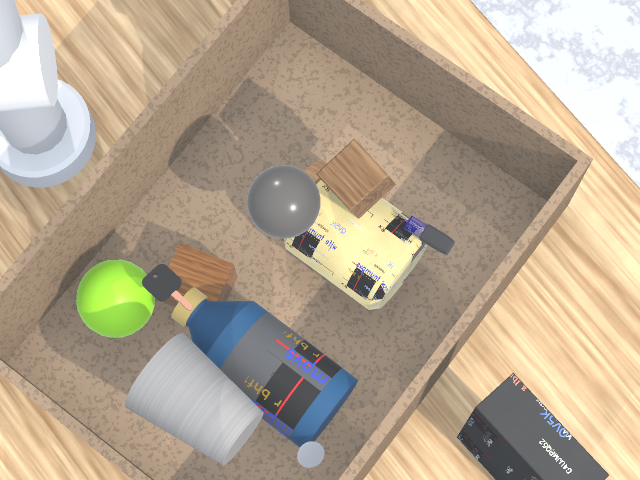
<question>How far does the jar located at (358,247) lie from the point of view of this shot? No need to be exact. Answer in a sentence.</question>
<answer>Relative to the camera, the jar located at (358,247) sits at a depth of 1043 mm.</answer>
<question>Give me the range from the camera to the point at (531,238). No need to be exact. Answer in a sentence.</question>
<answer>The distance between the lens and the point at (531,238) is 1002 mm.</answer>
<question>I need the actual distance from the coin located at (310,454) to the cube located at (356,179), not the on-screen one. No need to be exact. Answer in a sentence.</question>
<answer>As the crow flies, the coin located at (310,454) to the cube located at (356,179) is 211 mm.</answer>
